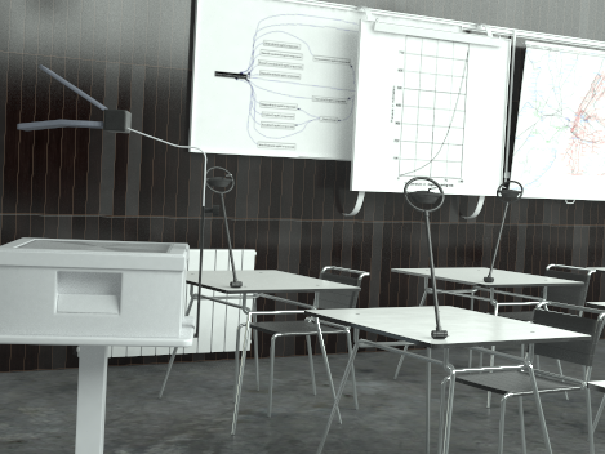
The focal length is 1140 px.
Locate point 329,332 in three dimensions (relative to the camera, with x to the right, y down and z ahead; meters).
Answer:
(0.14, 0.52, 5.68)

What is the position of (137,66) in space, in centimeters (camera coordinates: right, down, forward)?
(-95, -93, 673)

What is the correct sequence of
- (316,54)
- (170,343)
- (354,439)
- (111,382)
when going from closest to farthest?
1. (170,343)
2. (354,439)
3. (111,382)
4. (316,54)

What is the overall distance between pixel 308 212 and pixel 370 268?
610 mm

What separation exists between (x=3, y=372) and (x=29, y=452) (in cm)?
180

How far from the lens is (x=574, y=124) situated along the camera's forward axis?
26.8 feet

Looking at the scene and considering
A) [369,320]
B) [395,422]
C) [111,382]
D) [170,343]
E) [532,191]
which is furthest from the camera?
[532,191]

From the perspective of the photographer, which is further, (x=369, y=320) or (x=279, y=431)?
(x=279, y=431)

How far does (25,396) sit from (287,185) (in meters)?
2.16

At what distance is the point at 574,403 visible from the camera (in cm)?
611

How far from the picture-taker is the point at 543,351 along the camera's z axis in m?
4.62

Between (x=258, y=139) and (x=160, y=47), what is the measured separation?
32.0 inches

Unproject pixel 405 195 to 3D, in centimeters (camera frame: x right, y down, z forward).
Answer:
(36, -11, 400)

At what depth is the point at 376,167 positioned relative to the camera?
7.27m

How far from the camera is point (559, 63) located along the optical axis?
802 centimetres

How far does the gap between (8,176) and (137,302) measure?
3.16 meters

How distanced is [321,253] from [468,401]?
5.61ft

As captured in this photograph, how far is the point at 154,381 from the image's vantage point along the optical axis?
21.0 ft

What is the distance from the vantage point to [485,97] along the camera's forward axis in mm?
7648

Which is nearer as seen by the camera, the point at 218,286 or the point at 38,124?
the point at 38,124

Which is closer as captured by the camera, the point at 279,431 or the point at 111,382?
the point at 279,431

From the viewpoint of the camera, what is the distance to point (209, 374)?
21.8 feet

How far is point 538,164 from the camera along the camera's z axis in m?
8.07
